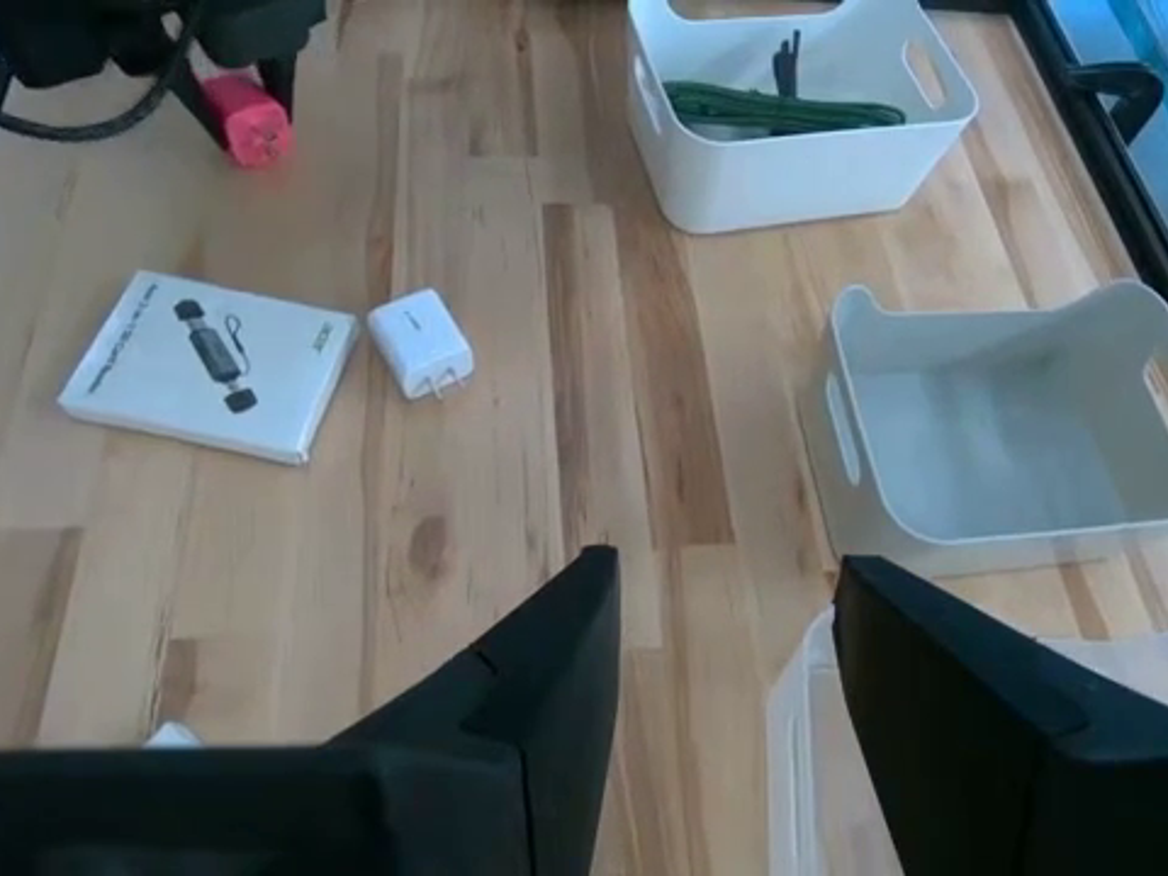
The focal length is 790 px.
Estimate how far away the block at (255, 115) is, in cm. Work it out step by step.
True span ≈ 3.0 cm
Opposite edges: (224, 128), (278, 106)
Span in pixels = √((278 − 224)² + (128 − 106)²) = 58 px
Distance from the camera = focal length × true span / span in pixels = 790 × 3.0 / 58 = 40.9 cm
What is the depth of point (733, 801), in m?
0.352
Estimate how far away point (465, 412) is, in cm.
41.7
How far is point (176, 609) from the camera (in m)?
0.350
